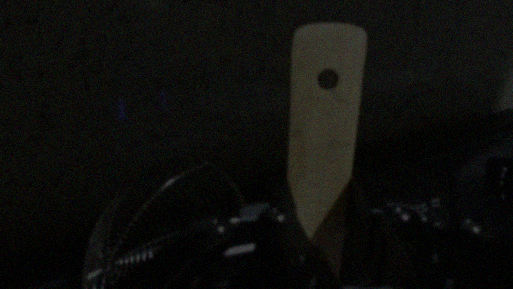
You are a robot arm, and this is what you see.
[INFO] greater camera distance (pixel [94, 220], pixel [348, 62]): pixel [94, 220]
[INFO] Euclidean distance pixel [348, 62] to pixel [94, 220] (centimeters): 33.9
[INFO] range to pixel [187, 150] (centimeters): 42.6
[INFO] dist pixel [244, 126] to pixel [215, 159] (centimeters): 4.7
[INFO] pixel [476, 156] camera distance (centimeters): 51.9
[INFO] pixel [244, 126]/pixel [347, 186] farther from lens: pixel [244, 126]
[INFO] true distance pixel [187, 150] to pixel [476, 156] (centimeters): 35.3
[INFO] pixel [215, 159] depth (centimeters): 44.5
